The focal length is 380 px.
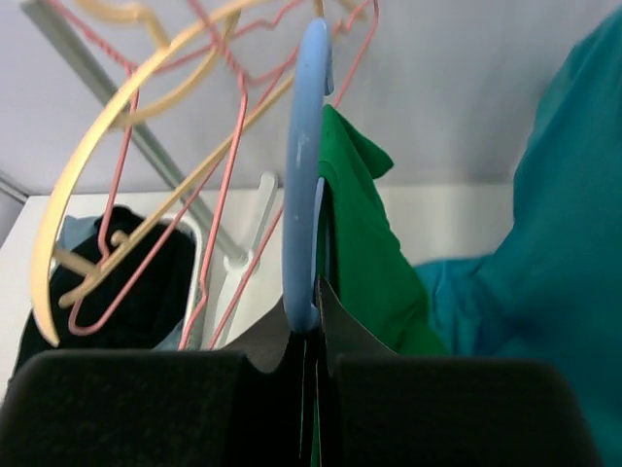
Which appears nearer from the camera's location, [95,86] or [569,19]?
[95,86]

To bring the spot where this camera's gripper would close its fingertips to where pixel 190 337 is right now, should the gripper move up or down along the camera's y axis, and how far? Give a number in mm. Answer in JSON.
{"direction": "down", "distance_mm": 139}

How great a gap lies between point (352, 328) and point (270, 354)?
2.5 cm

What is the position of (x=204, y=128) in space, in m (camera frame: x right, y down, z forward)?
(-0.174, -0.177, 0.643)

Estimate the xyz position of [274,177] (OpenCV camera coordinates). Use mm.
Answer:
(-64, -108, 735)

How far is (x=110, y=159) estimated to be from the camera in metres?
0.743

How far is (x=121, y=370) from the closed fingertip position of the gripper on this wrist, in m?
0.117

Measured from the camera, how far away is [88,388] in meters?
0.032

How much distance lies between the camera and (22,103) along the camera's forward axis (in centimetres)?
62.9

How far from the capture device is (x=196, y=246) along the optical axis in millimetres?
615

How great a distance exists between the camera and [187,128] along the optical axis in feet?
2.121

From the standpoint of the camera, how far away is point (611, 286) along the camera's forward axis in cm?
27.6

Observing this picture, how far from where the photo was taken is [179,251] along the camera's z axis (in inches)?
23.54

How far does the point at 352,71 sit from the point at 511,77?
0.213m

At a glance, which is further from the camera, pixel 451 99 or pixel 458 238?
pixel 458 238

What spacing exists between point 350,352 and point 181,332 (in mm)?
524

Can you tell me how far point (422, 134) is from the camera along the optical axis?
23.77 inches

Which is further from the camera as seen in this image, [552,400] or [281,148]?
[281,148]

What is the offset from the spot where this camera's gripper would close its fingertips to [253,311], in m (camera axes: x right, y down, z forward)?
(-0.090, 0.114, 0.484)

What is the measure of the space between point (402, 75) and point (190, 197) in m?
0.325

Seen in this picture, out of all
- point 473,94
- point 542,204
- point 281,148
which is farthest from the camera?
point 281,148

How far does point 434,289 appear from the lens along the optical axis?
58.4 centimetres

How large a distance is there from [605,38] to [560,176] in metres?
0.121

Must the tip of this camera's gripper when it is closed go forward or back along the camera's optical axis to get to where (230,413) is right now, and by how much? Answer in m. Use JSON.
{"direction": "back", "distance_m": 0.118}

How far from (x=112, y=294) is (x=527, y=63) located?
2.108 ft

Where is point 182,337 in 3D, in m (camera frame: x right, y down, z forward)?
(-0.177, 0.147, 0.535)

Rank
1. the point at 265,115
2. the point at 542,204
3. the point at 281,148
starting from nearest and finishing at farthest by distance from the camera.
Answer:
the point at 542,204
the point at 265,115
the point at 281,148
